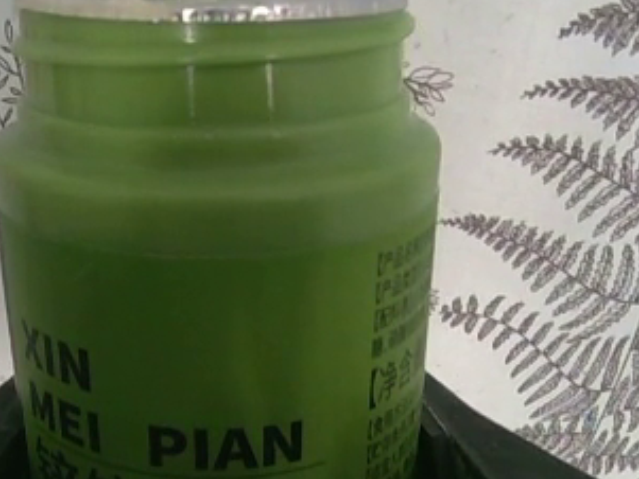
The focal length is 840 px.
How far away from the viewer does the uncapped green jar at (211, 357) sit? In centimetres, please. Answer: 7.6 centimetres
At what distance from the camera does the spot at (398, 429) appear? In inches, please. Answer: 3.6 inches
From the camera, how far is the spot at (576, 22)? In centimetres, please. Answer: 16.1 centimetres
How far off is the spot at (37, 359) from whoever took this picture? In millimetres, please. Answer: 82 millimetres
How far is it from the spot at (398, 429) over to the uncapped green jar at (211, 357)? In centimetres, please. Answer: 2.6 centimetres
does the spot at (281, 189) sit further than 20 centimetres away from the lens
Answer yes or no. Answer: no
